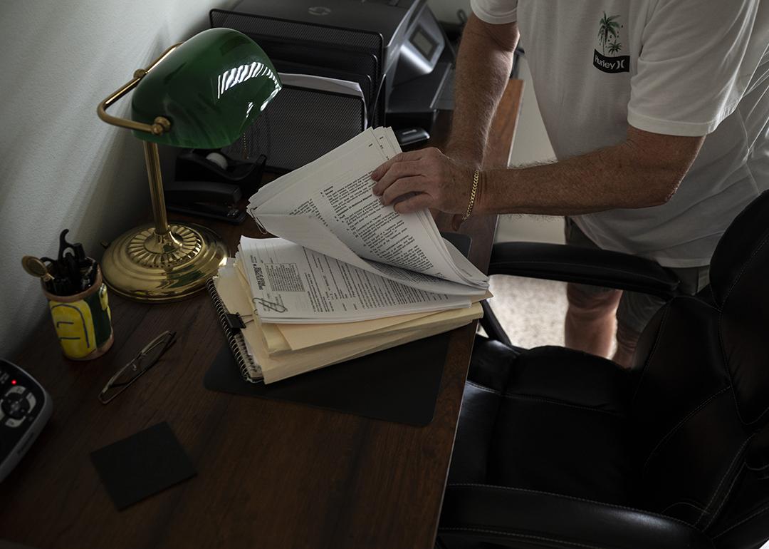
Q1. Check whether the width of the mesh file organizer near <309, 108> is under 0.1 metres.
A1. No.

Q2. Which of the mesh file organizer near <309, 108> or the black coaster is the shorter distance from the camera?
A2. The black coaster is nearer.

Q3. Determine the physical width of the black coaster. Answer in metres.
A3. It's about 0.08 metres across.

Q4. Need the bigger of the green banker's lamp and the black coaster.
A4. I think the green banker's lamp.

